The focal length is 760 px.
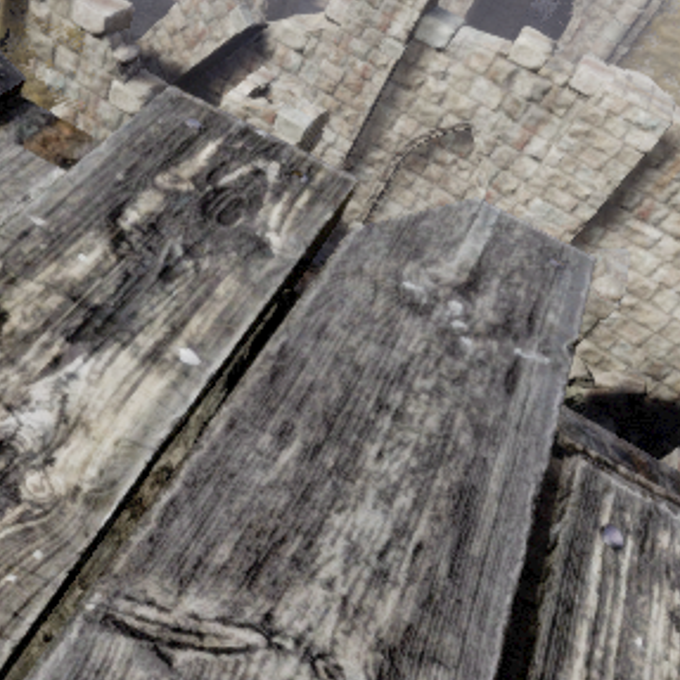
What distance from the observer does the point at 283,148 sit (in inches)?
74.8

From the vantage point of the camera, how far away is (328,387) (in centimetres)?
147

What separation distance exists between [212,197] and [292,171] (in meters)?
0.24

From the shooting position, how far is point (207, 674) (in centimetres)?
106

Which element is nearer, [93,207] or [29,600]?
[29,600]

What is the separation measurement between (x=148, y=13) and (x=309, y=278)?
22.2 meters

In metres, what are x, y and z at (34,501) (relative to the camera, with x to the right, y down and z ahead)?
(-0.48, 0.25, 1.16)

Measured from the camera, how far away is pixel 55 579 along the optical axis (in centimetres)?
110

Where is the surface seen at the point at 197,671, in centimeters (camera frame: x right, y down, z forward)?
(-20, 44, 106)

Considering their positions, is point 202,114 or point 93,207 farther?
point 202,114

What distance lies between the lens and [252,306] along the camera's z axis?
154 centimetres

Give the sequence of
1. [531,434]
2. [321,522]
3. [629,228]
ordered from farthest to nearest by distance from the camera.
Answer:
1. [629,228]
2. [531,434]
3. [321,522]

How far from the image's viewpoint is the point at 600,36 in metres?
26.3

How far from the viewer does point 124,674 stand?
1021 mm

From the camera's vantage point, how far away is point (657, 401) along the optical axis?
17399mm

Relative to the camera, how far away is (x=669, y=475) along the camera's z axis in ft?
8.40

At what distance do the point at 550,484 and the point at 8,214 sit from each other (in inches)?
48.2

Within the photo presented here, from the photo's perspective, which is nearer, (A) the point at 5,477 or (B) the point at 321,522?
(A) the point at 5,477

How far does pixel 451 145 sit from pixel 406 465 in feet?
49.7

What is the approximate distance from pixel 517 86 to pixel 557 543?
14.2 meters

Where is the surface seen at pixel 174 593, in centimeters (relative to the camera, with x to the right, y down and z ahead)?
(-25, 36, 111)

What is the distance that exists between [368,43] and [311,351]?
14.2 meters

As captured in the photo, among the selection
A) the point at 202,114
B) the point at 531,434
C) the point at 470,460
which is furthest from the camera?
the point at 202,114
